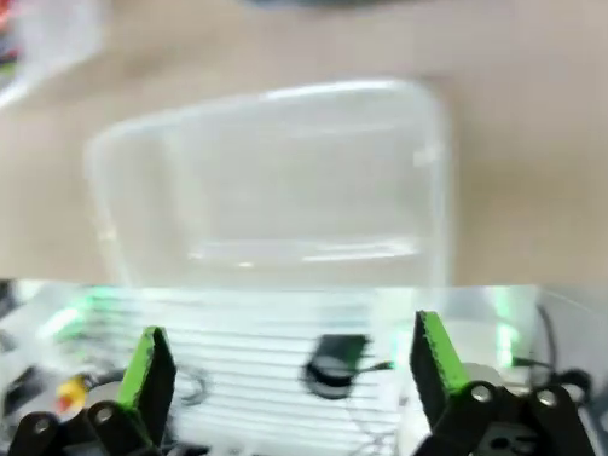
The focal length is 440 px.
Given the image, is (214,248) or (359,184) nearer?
(359,184)

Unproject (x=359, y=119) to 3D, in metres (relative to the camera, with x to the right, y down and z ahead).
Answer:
(0.053, -0.103, 0.407)

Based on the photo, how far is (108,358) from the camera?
838mm

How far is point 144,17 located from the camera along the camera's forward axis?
0.43 m

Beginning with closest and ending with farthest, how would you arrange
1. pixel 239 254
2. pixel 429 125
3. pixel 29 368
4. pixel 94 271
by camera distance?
pixel 429 125 < pixel 239 254 < pixel 94 271 < pixel 29 368

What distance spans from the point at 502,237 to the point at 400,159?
128 millimetres

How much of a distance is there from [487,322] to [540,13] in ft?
1.26

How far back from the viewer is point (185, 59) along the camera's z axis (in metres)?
0.43

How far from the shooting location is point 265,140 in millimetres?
442

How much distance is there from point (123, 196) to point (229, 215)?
0.15 m

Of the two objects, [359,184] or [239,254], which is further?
[239,254]

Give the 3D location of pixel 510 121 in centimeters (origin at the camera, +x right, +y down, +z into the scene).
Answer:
(18.9, -9.6, 36.3)

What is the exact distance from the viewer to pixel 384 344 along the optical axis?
0.62m

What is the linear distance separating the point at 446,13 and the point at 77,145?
1.529 feet

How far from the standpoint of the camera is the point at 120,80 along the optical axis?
0.47m

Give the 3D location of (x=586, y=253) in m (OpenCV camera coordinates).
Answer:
(0.288, 0.026, 0.382)

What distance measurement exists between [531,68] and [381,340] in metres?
0.43

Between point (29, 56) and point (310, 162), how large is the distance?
16.78 inches

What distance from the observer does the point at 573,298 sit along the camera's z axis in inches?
51.16

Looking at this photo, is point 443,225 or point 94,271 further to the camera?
point 94,271

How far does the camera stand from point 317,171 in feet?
1.44

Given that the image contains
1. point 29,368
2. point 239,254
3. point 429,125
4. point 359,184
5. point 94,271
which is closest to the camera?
point 429,125

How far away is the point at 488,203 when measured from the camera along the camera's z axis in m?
0.40
